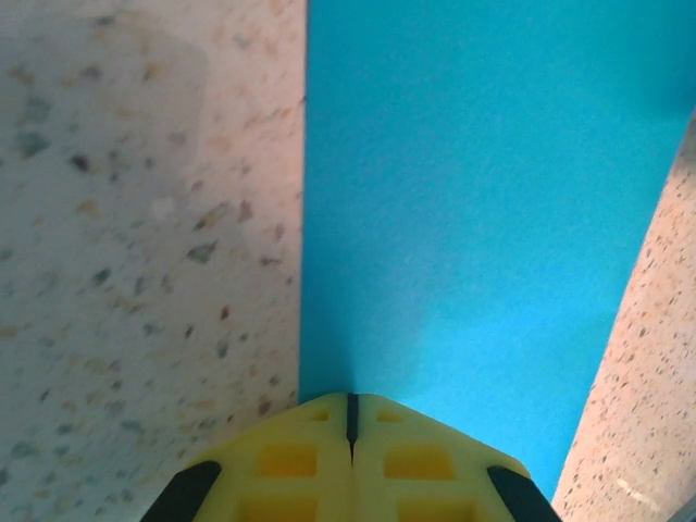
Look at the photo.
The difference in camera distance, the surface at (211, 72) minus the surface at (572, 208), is -0.051m.
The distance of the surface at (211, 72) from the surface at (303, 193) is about 0.024m.
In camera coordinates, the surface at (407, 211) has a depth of 0.087m.
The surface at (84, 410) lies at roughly 0.068m from the camera.
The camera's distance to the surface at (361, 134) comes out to 0.077m.
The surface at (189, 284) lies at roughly 0.070m from the camera.
